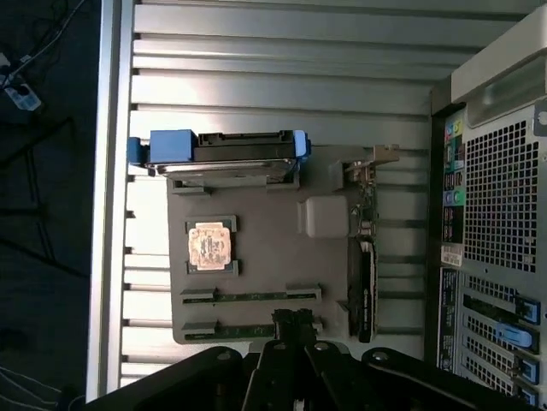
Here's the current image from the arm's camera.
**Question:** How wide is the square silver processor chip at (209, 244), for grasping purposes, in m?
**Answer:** 0.044 m

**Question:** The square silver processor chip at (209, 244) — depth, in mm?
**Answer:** 348 mm

